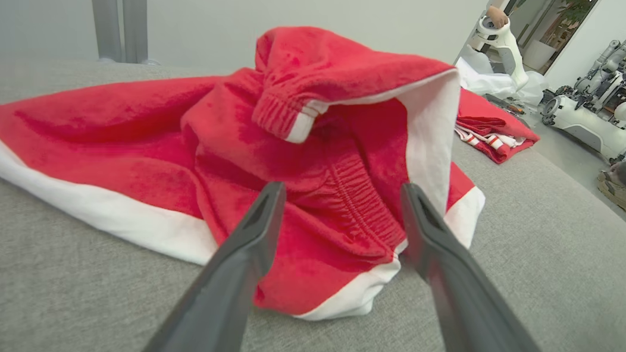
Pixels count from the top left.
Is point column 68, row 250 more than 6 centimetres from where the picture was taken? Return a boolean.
true

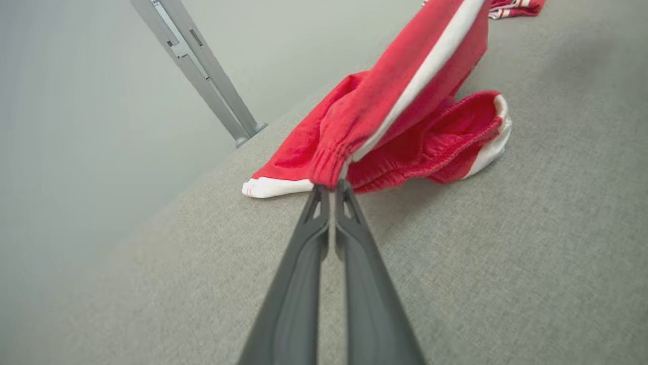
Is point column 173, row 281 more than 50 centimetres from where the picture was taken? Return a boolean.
false

